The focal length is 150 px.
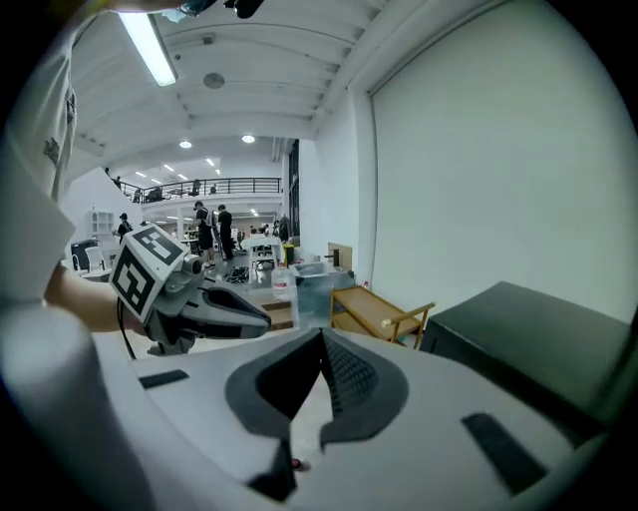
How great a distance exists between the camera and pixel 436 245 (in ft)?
2.639

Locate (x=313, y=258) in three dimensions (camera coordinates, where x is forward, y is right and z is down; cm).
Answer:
(252.5, -13.5, 5.9)

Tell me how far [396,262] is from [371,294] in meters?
0.322

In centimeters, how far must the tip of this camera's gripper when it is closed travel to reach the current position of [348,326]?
114.8

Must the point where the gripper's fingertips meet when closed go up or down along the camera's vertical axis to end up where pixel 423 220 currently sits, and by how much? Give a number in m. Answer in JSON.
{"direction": "up", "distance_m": 0.288}

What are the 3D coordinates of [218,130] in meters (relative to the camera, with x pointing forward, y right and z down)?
(1.595, -1.526, -1.861)

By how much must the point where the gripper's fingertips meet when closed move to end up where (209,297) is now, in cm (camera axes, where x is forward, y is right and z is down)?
(5.9, -13.8, 0.2)

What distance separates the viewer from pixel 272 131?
6.110 feet

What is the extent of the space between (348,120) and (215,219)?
421.5cm

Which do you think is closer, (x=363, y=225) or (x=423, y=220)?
(x=423, y=220)

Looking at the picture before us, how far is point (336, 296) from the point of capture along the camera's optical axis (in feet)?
3.746

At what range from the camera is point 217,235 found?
397.0cm

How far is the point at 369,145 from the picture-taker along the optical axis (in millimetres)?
1190

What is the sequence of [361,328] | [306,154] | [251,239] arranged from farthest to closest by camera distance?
[306,154], [251,239], [361,328]

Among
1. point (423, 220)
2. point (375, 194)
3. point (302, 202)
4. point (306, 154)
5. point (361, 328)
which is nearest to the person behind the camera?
point (423, 220)

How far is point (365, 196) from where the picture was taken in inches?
49.22

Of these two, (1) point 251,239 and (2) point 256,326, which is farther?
(1) point 251,239

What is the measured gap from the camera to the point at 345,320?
1.191 metres

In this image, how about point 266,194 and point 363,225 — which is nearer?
point 363,225

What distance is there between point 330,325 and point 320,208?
157.7 cm

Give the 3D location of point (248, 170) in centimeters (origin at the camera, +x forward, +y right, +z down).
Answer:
(630.3, -350.7, -411.0)

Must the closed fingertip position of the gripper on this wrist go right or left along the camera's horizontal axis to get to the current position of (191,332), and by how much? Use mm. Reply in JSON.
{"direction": "left", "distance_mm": 142}

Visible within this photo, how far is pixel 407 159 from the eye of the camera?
0.916 metres

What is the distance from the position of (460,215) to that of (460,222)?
0.039 meters

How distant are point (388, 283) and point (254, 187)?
743.0cm

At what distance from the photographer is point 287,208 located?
6.315m

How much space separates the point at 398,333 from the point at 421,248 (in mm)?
582
